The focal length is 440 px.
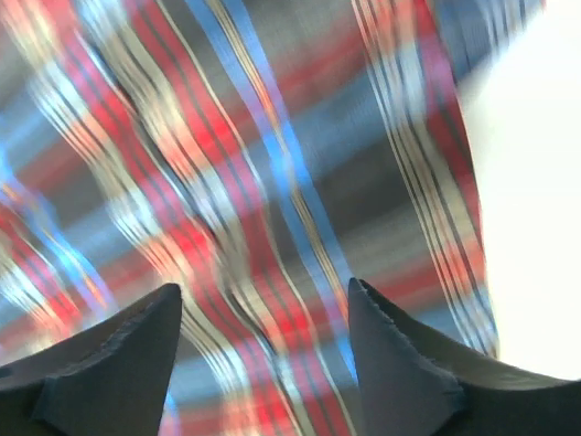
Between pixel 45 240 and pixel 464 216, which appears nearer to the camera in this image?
pixel 464 216

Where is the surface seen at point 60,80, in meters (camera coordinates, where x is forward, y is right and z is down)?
(0.239, -0.128, -0.076)

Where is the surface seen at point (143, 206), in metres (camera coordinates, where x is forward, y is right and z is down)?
(0.243, -0.082, -0.006)

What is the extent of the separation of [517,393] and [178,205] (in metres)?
0.212

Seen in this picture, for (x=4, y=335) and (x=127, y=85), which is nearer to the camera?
(x=127, y=85)

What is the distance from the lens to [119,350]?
0.287ft

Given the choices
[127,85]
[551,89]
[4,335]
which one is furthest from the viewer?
[4,335]

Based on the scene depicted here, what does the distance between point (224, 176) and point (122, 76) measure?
0.075 metres

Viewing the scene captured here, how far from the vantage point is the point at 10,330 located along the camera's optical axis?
11.90 inches

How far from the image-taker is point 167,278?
9.82 inches

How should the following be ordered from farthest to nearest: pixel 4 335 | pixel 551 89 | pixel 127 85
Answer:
1. pixel 4 335
2. pixel 127 85
3. pixel 551 89

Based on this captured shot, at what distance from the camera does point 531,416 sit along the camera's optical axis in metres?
0.045

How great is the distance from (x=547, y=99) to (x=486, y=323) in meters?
0.101

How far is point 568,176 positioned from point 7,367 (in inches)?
7.87

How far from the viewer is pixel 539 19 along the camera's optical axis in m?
0.171

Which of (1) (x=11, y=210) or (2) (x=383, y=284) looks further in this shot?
(1) (x=11, y=210)

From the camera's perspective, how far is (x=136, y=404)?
96 millimetres

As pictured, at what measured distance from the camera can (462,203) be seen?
0.195m

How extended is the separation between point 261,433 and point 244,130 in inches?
6.98

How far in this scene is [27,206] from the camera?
26.9 centimetres

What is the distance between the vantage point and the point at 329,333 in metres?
0.228

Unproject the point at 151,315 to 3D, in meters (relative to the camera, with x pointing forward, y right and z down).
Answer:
(0.109, -0.036, 0.025)

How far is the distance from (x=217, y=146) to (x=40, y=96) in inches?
4.48
